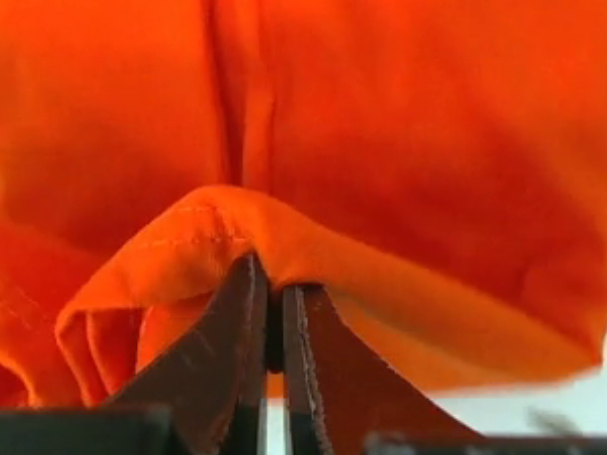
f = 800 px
<question>Of the two, the spot at (255, 393) and the spot at (500, 15), which is closest to the camera?</question>
<answer>the spot at (255, 393)</answer>
<question>Is the camera more than 15 inches away from the spot at (521, 251)?</question>
<answer>no</answer>
<question>Looking at this photo, what's the depth of the spot at (377, 132) in inches? No need to be exact. Write numbers in words.</question>
<answer>nine inches</answer>
<question>Distance, the spot at (233, 69) to the spot at (377, 132) in inches? No need to be exact. Write numbers in words.</question>
<answer>two inches</answer>
<question>How much distance separates the camera from the spot at (233, 69) in inches? No need to be exact. Write numbers in words.</question>
<answer>nine inches</answer>
<question>What is the distance between the camera and the spot at (462, 308) in inches? No need to be exact. Write numbers in words.</question>
<answer>seven inches</answer>
<question>What depth does the camera see the spot at (393, 225) at in inches? No need to be exact. Write numbers in words.</question>
<answer>nine inches</answer>
